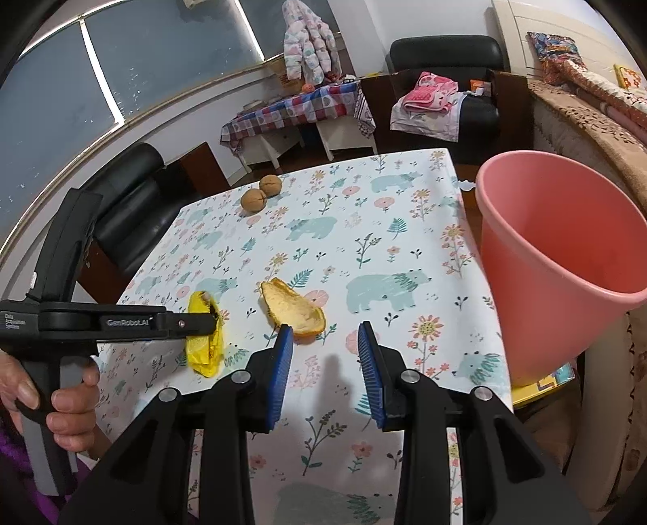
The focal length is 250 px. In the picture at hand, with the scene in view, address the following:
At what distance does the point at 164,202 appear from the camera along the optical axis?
3.884 ft

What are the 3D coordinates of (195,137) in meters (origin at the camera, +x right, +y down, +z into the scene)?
(-1.038, -1.035, 1.607)

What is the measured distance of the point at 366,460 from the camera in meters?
0.105

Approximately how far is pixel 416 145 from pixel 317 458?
144.4 cm

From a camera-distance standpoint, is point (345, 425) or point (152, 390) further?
point (152, 390)

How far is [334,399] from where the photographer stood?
0.140 meters

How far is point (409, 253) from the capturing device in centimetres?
20.6

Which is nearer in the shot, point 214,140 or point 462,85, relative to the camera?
point 462,85

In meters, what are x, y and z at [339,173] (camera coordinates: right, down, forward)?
(0.021, -0.135, 0.343)

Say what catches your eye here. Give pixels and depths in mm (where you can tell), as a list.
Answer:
- orange peel (293,309): 188 mm
- pink bin (562,259)

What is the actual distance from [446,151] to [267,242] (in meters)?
0.274

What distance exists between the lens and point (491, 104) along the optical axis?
0.842 metres

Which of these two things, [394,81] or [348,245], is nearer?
[348,245]

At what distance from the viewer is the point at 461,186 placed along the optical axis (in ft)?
3.334

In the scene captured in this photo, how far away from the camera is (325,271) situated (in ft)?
0.735

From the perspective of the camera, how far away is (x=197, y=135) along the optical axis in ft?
5.318

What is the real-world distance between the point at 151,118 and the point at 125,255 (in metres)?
1.100

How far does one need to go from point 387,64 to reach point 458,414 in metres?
2.074
